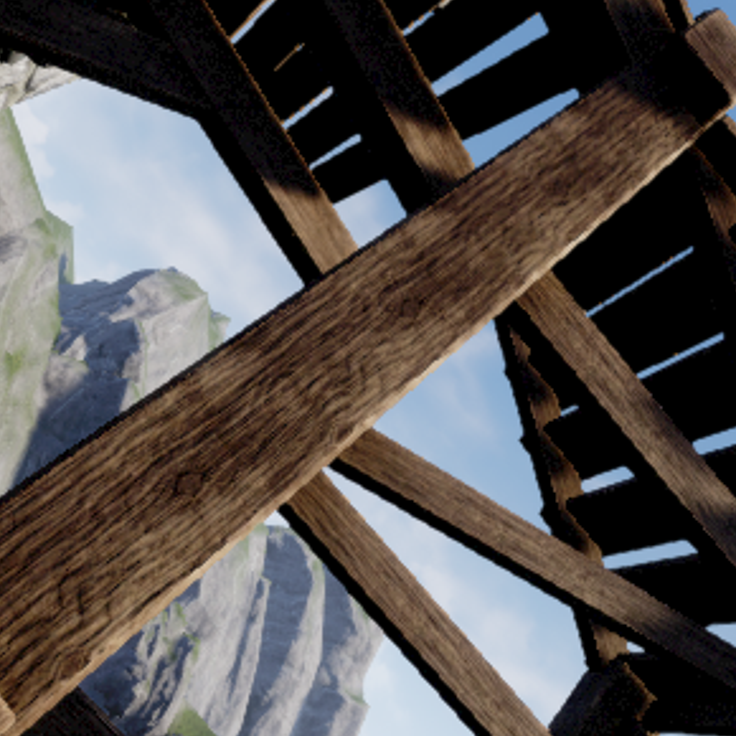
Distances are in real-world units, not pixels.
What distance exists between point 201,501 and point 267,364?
1.14ft

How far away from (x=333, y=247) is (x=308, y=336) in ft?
10.8

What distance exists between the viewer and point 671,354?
11.0 feet

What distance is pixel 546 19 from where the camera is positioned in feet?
9.71

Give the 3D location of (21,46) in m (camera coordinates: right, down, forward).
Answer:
(-1.74, -1.66, 4.53)

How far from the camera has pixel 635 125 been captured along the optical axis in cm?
268

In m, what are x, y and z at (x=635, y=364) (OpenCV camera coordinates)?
(1.23, -0.02, 3.54)

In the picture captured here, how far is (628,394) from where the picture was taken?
2.47m

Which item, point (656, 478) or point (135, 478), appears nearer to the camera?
point (135, 478)

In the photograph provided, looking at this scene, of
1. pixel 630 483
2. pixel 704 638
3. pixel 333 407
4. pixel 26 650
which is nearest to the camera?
pixel 26 650

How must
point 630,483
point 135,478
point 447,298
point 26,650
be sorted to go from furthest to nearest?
point 630,483 > point 447,298 > point 135,478 > point 26,650

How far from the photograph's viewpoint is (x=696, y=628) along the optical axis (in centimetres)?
241

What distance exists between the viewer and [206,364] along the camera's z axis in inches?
73.9

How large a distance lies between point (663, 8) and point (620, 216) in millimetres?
827

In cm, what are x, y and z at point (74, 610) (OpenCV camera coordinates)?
(-53, 46, 163)

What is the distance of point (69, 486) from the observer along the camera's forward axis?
170 cm

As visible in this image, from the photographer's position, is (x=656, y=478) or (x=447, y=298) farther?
(x=656, y=478)

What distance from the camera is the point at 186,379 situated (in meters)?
1.85

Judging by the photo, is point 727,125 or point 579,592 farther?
point 727,125

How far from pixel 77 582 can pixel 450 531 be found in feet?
3.29

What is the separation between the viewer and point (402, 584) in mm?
2127

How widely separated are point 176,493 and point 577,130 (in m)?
1.69

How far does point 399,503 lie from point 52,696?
97 centimetres
